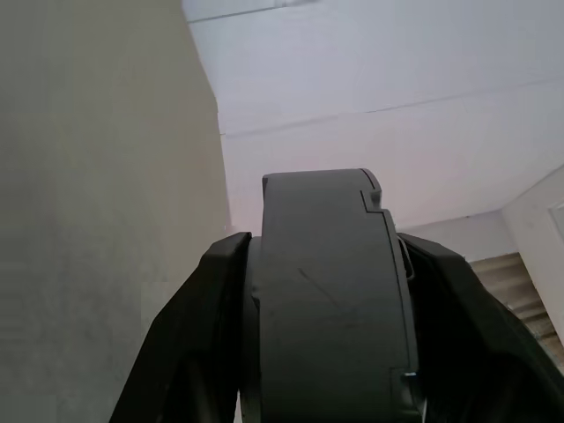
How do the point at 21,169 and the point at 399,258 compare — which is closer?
the point at 399,258

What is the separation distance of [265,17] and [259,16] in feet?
0.04

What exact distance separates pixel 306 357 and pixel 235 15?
0.65 metres

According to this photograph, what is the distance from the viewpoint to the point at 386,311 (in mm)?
66

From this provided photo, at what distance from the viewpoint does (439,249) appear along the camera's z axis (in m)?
0.08

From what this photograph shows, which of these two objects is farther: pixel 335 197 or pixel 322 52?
pixel 322 52

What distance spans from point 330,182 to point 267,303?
40 mm

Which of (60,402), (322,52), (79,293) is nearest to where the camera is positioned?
(60,402)

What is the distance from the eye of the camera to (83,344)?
14.6cm

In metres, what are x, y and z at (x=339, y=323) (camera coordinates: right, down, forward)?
(0.011, 0.021, 0.065)

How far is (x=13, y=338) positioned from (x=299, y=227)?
10.6 cm

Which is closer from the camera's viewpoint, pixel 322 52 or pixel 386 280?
pixel 386 280

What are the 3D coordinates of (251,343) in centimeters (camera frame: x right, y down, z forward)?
(-0.6, 2.7, 7.1)

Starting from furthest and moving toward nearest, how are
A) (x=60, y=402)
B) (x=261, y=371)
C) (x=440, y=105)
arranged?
1. (x=440, y=105)
2. (x=60, y=402)
3. (x=261, y=371)

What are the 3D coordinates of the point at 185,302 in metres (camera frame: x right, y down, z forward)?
(-0.019, 0.017, 0.066)

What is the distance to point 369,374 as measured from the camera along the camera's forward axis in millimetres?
61

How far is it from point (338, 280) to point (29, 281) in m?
0.12

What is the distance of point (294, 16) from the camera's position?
59.7 cm

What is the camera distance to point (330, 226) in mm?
80

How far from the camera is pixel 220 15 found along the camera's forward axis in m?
0.59

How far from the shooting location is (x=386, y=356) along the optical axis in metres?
0.06

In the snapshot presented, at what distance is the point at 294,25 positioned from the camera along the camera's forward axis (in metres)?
0.61

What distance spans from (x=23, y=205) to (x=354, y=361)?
134 millimetres
